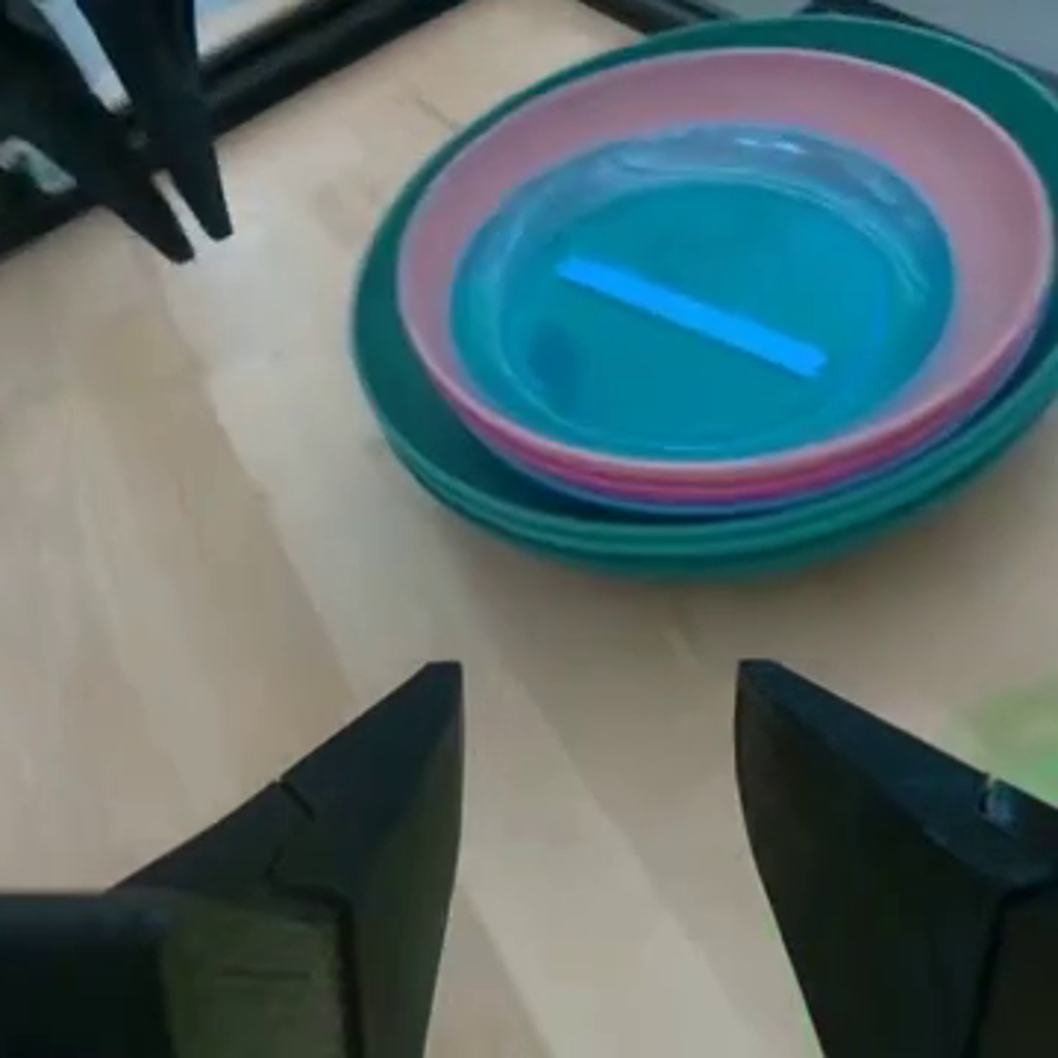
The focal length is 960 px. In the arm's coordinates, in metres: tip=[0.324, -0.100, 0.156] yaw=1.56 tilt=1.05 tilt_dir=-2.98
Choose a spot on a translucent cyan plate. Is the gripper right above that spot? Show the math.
Translucent cyan plate: pixel (706, 283)
Where the gripper would land: (742, 1011)
Error right in the picture ≈ 0.024 m (measured in the arm's xy plane; from this camera angle, the point appears left of the landing spot)
Error up in the picture ≈ 0.213 m
Picture right, in the arm's axes = (cos(yaw), sin(yaw)) = (cos(1.56), sin(1.56)) = (0.011, 1.000)
Picture up, in the arm's axes = (-sin(yaw), cos(yaw)) = (-1.000, 0.011)
Move = error right · picture right + error up · picture up = 0.024 · (0.011, 1.000) + 0.213 · (-1.000, 0.011) = (-0.213, 0.026) m
New position = tip + move = (0.324, -0.100) + (-0.213, 0.026) = (0.111, -0.074) m
Length of the move = √((-0.213)² + 0.026²) = 0.215 m
Lined up (within 0.02 m)? 0.215 ≥ 0.02, so no
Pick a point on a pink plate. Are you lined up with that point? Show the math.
Pink plate: pixel (841, 98)
Where the gripper would land: (742, 1011)
Error right in the picture ≈ 0.080 m
Error up in the picture ≈ 0.268 m
Picture right, in the arm's axes = (cos(yaw), sin(yaw)) = (cos(1.56), sin(1.56)) = (0.011, 1.000)
Picture up, in the arm's axes = (-sin(yaw), cos(yaw)) = (-1.000, 0.011)
Move = error right · picture right + error up · picture up = 0.080 · (0.011, 1.000) + 0.268 · (-1.000, 0.011) = (-0.267, 0.083) m
New position = tip + move = (0.324, -0.100) + (-0.267, 0.083) = (0.057, -0.017) m
Length of the move = √((-0.267)² + 0.083²) = 0.280 m
Lined up (within 0.02 m)? 0.280 ≥ 0.02, so no
